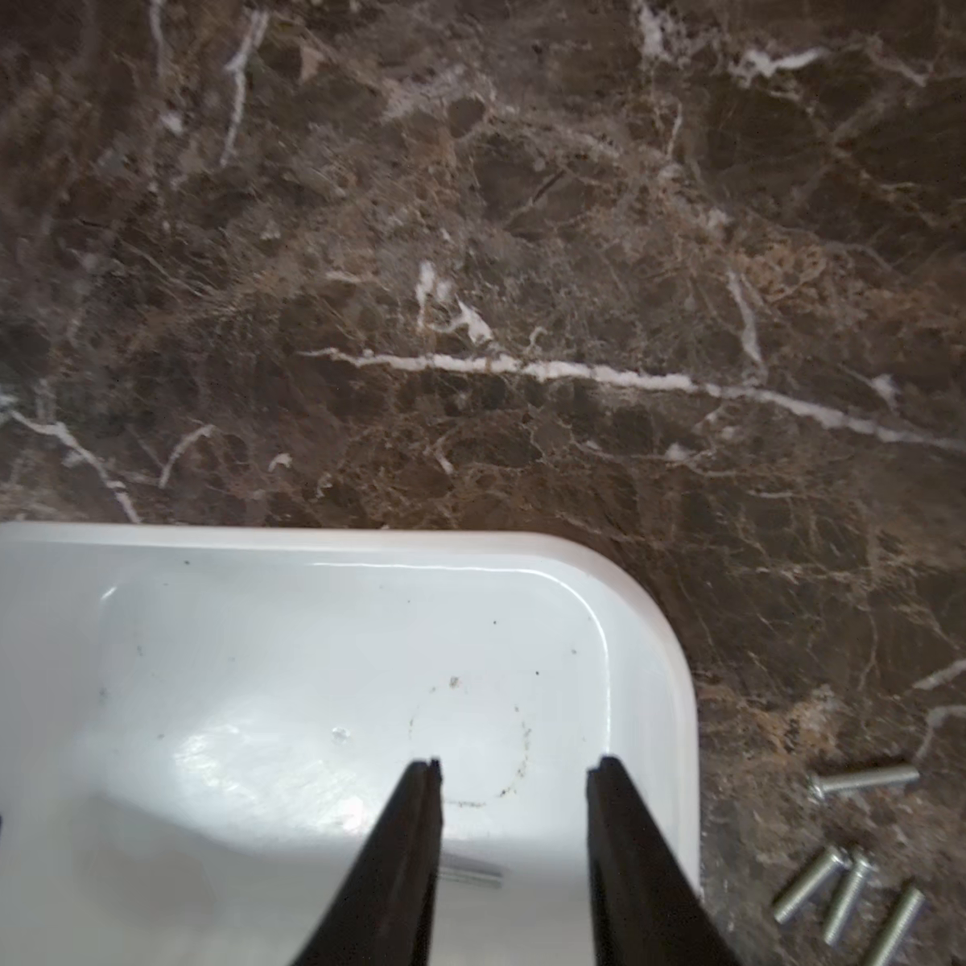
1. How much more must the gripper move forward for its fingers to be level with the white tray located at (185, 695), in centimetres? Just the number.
11.3
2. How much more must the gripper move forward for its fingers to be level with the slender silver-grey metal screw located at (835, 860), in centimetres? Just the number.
5.0
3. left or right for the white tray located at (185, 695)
left
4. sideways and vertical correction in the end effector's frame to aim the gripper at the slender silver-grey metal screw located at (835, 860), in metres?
right by 0.111, then down by 0.100
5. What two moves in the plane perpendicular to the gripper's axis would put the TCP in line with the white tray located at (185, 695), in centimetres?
left by 14.3, then down by 9.8
